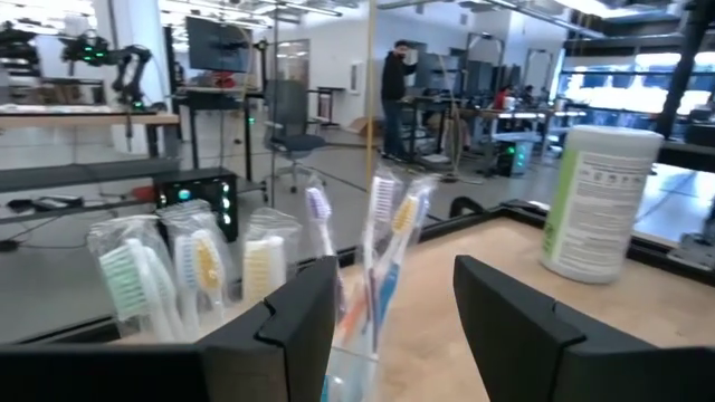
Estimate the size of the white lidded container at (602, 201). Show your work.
Physical size ≈ 21.3 cm
Edges: (579, 280), (617, 127)
Size in the image = √((617 − 579)² + (280 − 127)²) = 158 px
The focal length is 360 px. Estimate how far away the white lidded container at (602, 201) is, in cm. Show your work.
Depth = focal length × physical size ÷ size in the image = 360 × 21.3 ÷ 158 = 48.5 cm
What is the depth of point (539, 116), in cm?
496.8
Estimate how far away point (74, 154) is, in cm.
277.2
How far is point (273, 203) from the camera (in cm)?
324.8
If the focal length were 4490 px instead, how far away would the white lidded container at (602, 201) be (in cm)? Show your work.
Depth = focal length × physical size ÷ size in the image = 4490 × 21.3 ÷ 158 = 605.3 cm
